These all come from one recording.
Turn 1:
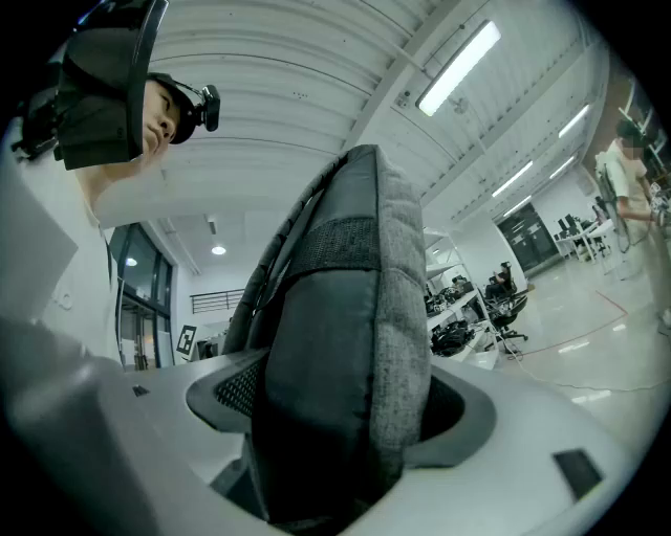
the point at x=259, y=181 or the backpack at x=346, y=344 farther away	point at x=259, y=181
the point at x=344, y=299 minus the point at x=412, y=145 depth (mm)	-1561
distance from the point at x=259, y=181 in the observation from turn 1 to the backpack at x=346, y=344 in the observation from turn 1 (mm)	1989
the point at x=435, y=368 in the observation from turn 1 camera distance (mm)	67
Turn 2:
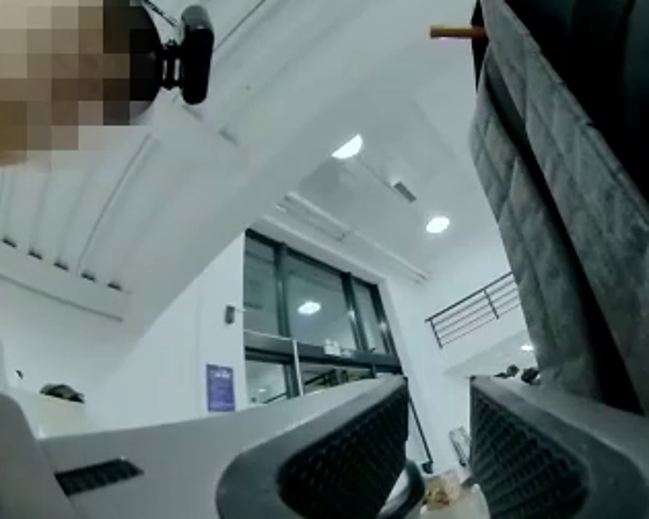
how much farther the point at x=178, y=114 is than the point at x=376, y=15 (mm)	343
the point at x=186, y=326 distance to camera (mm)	3480
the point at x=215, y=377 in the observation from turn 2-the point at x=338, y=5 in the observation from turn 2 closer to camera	point at x=338, y=5 in the observation from turn 2
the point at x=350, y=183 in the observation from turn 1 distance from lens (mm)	108
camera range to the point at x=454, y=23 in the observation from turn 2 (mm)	1175
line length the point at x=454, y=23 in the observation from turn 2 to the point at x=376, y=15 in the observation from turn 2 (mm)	411
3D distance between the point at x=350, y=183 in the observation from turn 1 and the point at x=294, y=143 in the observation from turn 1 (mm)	1763
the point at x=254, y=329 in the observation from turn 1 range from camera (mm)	96
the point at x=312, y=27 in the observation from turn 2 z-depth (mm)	1195
